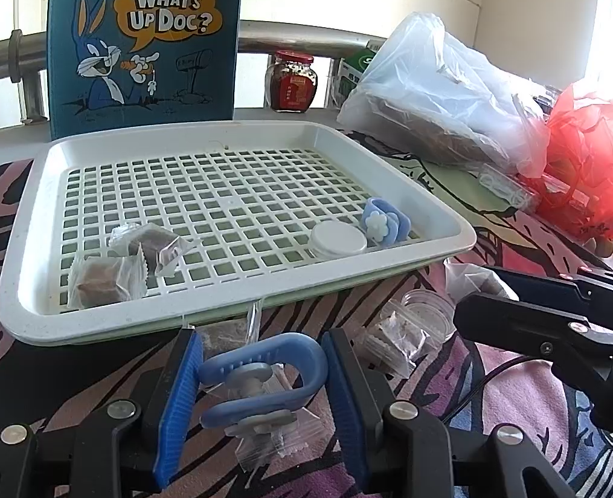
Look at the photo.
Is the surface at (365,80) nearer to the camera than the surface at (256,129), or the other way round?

The surface at (256,129)

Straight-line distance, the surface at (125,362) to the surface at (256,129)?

29.4 cm

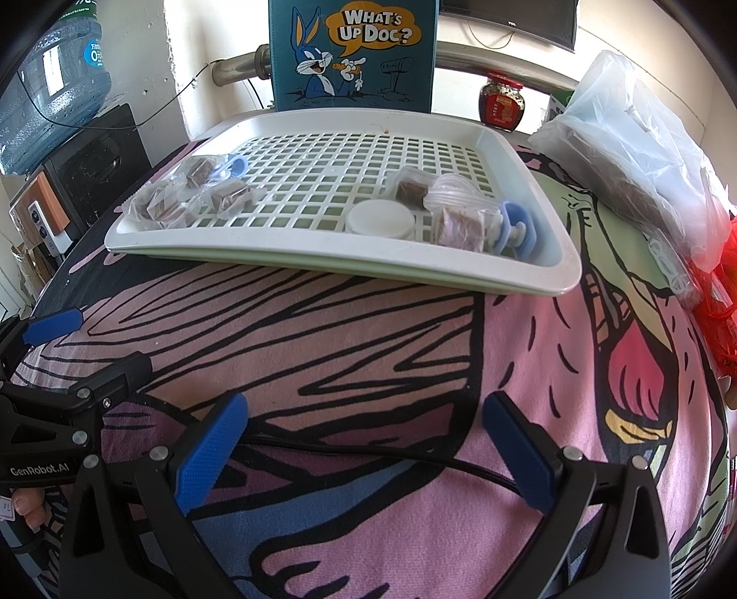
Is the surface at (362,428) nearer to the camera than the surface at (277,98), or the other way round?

The surface at (362,428)

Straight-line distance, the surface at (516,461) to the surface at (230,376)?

12.4 cm

